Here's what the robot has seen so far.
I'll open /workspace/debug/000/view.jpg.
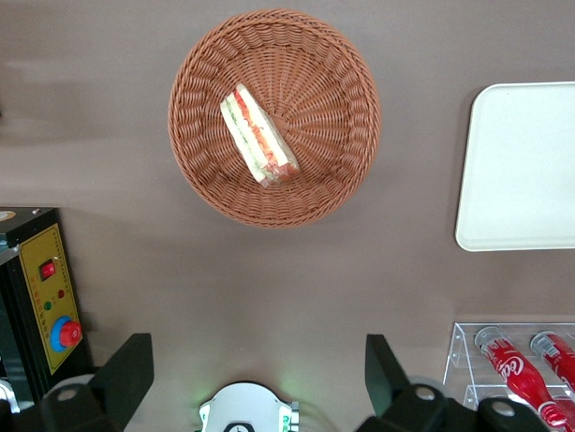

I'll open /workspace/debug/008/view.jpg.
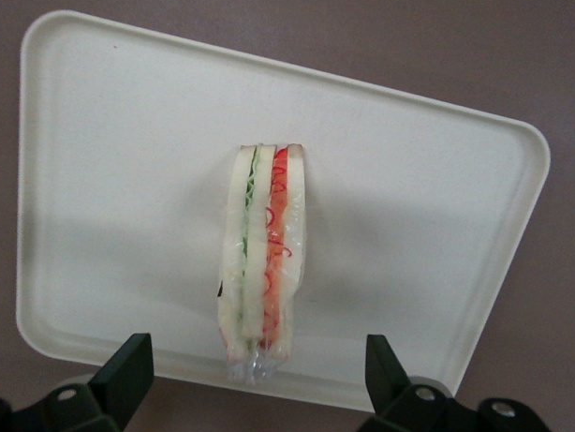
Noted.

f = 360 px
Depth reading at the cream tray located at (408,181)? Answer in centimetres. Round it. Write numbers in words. Twenty-seven centimetres
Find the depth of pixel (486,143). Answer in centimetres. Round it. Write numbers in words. Twenty-seven centimetres
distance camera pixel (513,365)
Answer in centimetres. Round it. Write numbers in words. Thirty-two centimetres
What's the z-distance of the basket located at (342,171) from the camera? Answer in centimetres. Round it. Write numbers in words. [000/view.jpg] Fifty-four centimetres
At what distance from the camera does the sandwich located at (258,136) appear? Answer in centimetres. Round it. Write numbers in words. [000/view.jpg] Forty-six centimetres
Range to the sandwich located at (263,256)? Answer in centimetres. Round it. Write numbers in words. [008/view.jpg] Twenty-one centimetres
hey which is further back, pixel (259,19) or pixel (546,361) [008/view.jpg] Pixel (546,361)
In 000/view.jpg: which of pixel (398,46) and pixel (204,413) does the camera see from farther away Pixel (204,413)
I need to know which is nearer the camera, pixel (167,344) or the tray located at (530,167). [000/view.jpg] The tray located at (530,167)
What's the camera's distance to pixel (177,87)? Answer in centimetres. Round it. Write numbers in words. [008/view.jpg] Twenty-six centimetres
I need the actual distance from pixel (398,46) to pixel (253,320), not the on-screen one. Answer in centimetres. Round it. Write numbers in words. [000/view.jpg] Fifty-one centimetres
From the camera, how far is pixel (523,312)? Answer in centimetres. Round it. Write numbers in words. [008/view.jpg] Thirty centimetres
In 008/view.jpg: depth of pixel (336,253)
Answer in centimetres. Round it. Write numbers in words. Twenty-nine centimetres
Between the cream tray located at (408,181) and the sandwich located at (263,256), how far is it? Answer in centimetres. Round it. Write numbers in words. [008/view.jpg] Thirteen centimetres
